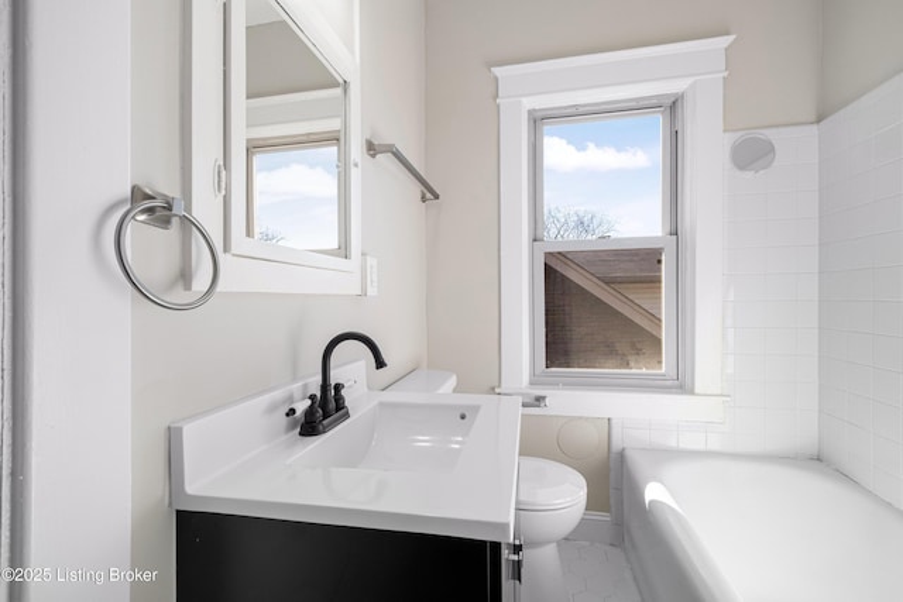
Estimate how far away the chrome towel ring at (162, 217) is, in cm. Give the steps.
Endpoints: (168, 195), (168, 310)
Real size ≈ 15.6 cm
Apparent size = 310 − 195 = 115 px
Focal length ≈ 430 px
Depth = focal length × real size ÷ apparent size = 430 × 15.6 ÷ 115 = 58.3 cm
